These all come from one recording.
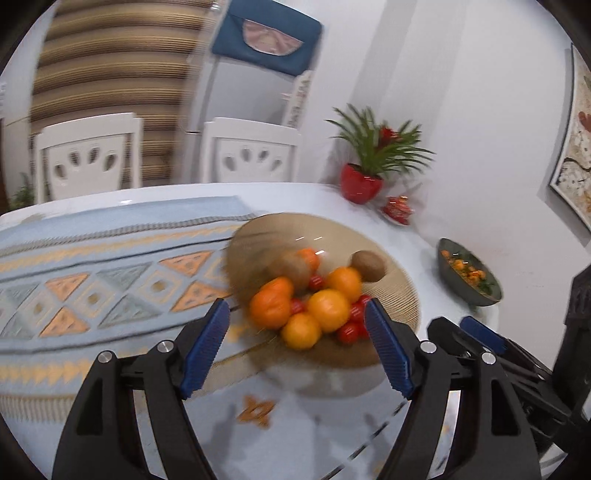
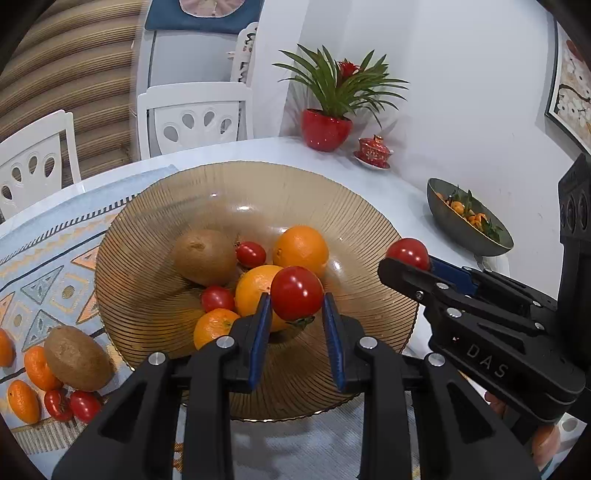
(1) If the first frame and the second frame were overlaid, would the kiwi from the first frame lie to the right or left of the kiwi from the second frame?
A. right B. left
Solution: A
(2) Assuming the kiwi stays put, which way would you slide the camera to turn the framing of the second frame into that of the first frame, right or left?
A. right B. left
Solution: B
